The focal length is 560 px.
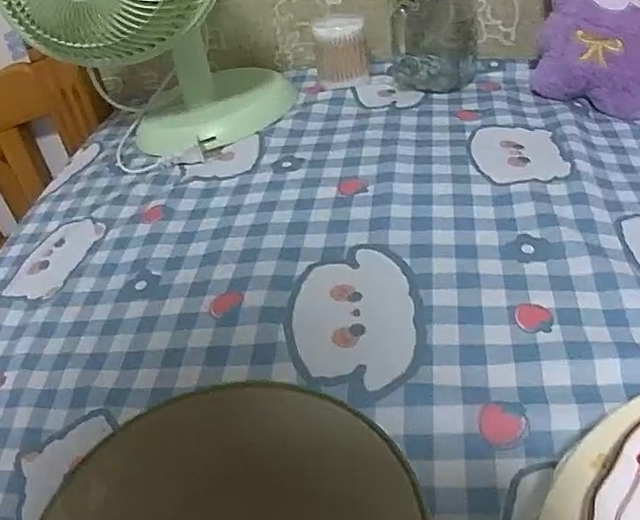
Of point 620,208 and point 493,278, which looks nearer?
point 493,278

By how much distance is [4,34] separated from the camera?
2.068ft

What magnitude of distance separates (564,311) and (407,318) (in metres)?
0.092

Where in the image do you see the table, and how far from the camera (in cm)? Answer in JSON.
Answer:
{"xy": [466, 218], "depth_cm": 38.2}

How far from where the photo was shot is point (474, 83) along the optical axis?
563mm

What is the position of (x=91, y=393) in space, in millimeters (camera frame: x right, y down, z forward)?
(-141, 73, 316)

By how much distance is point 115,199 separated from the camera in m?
0.478

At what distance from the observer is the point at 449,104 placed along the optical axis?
526 mm

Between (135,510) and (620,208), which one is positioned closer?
(135,510)

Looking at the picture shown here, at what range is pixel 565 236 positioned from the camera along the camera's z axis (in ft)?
1.148

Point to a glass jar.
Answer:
[435,23]

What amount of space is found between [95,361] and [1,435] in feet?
0.265

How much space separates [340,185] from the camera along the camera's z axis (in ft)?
1.428

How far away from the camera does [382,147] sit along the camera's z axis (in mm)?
471

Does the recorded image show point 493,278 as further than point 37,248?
No

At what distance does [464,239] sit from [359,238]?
70mm

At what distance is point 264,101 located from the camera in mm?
546

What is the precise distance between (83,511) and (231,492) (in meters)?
0.051

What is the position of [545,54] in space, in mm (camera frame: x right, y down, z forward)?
(211, -217, 504)

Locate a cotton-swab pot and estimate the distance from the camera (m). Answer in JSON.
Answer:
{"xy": [341, 47], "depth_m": 0.547}

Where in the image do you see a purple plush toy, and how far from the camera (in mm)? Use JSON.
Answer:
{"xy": [607, 27], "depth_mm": 446}
